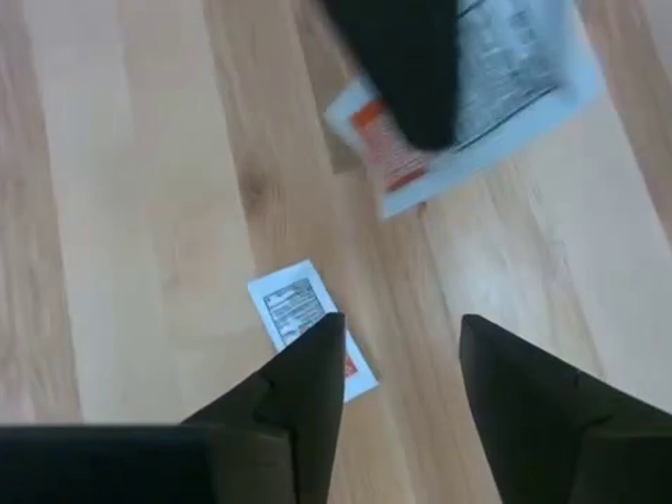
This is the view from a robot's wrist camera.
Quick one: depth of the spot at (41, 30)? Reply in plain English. The spot at (41, 30) appears at a camera distance of 0.242 m.
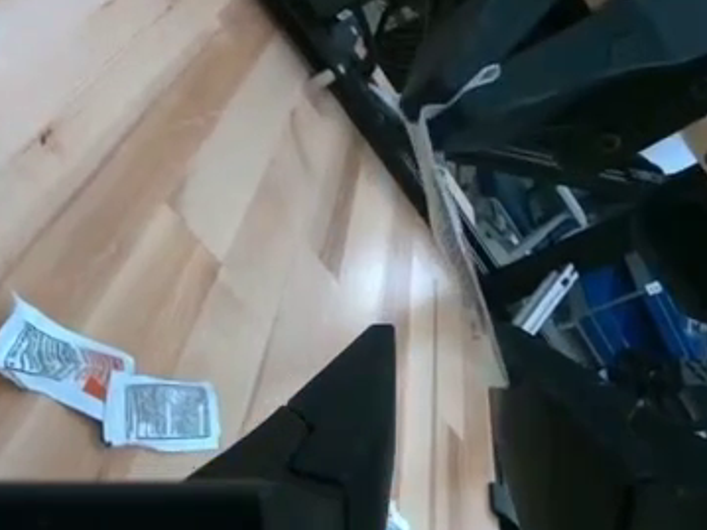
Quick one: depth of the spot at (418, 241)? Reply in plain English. The spot at (418, 241) appears at a camera distance of 0.619 m.
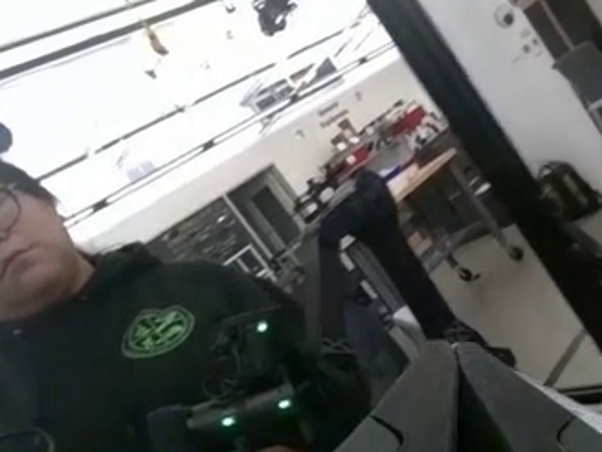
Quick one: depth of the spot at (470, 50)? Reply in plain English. The spot at (470, 50) appears at a camera distance of 4.675 m.
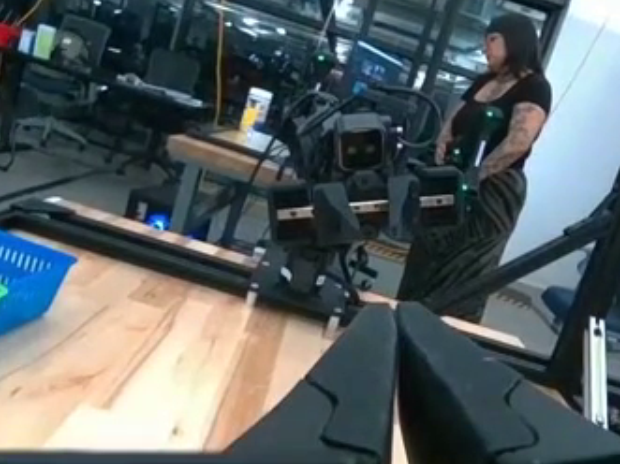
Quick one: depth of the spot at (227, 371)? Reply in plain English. The spot at (227, 371) appears at a camera distance of 0.573 m.
